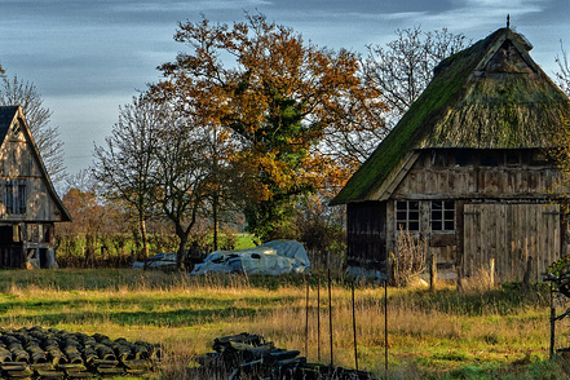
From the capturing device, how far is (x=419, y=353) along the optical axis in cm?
1510

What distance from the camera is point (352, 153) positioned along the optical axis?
45.7 m

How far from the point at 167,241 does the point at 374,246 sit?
2123 centimetres

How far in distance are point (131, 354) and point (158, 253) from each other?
1293 inches

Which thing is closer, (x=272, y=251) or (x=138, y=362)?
(x=138, y=362)

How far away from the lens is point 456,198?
1165 inches

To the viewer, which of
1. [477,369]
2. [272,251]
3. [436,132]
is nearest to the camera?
[477,369]

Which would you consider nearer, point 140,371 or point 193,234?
point 140,371

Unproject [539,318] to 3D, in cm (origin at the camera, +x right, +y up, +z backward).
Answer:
(464, -234, -1847)

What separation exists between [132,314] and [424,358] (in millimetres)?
9195

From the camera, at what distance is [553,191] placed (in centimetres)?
2946

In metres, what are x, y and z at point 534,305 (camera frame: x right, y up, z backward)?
(5.05, -2.34, -20.51)

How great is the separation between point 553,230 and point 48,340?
1822 centimetres

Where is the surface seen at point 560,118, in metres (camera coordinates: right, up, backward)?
(8.06, 2.11, -29.80)

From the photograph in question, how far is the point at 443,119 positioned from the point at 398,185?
7.61ft

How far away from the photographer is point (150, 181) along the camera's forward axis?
4408 centimetres

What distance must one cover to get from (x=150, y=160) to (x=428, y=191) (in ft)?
58.4

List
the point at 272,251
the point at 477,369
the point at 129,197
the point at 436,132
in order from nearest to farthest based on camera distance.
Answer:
the point at 477,369 → the point at 436,132 → the point at 272,251 → the point at 129,197

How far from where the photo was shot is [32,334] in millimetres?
16134

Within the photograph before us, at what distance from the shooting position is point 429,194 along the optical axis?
2948 cm

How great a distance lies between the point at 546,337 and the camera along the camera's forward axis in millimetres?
16155

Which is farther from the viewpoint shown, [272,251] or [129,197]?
[129,197]

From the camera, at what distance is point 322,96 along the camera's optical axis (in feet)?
140
